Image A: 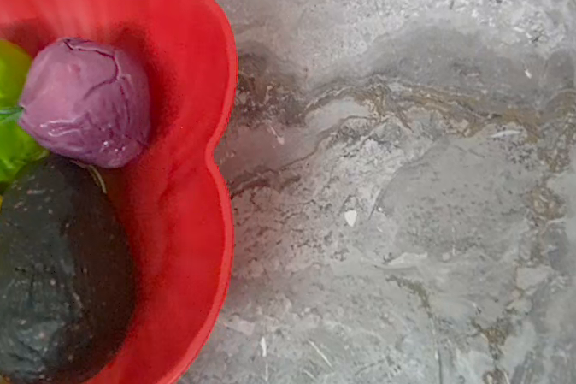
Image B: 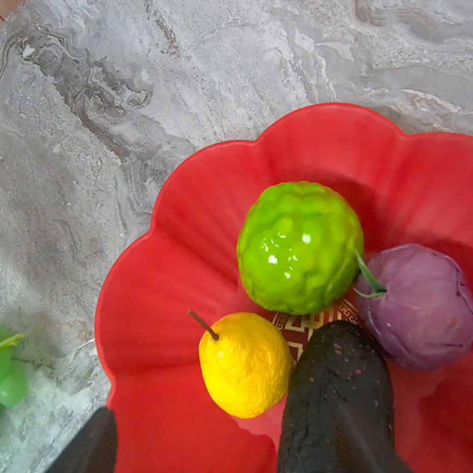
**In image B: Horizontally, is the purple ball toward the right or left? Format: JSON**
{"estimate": "right"}

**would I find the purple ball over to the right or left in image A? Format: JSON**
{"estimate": "left"}

